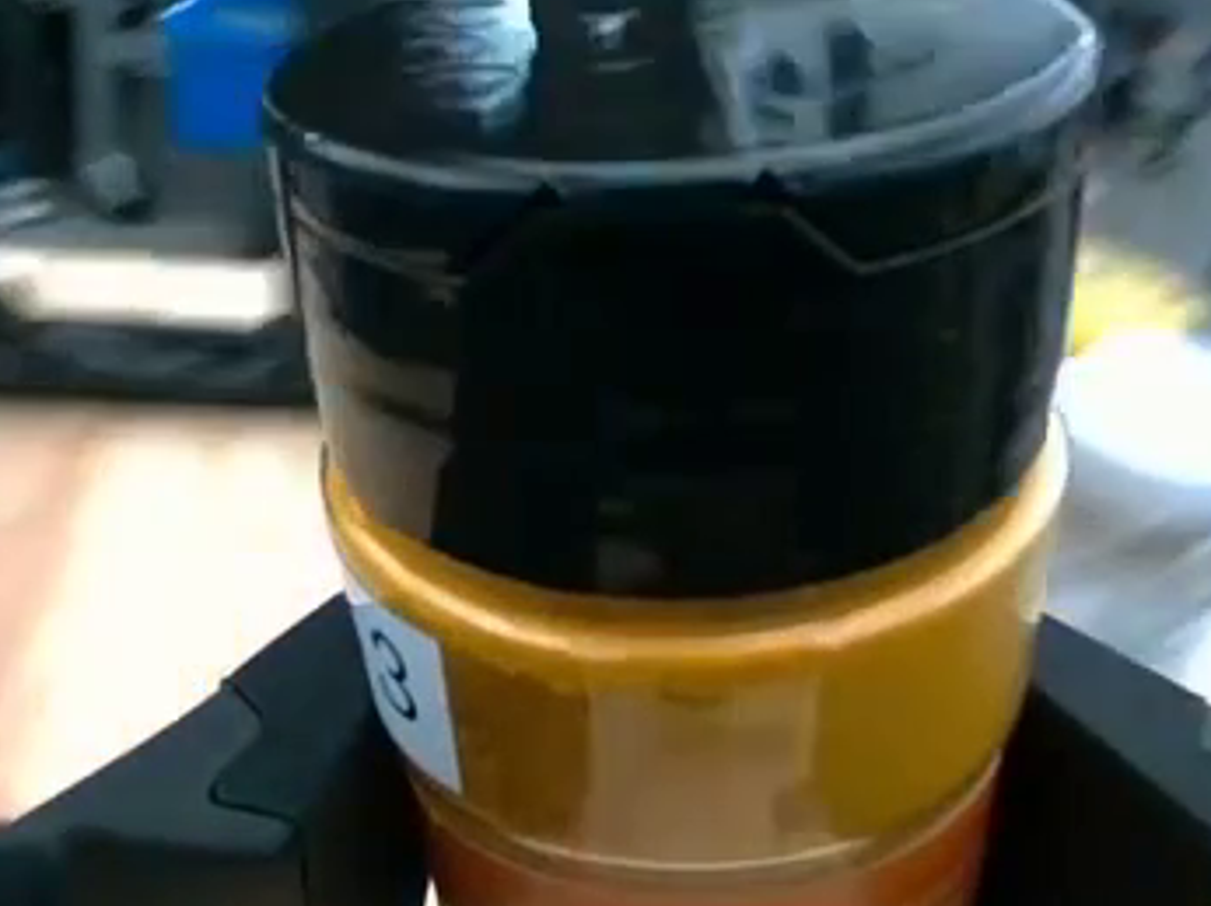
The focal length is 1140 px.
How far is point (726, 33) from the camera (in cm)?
6.6
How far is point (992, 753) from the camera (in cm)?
7.3
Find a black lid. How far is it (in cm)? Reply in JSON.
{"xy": [677, 183], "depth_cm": 4.9}
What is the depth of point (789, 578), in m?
0.057
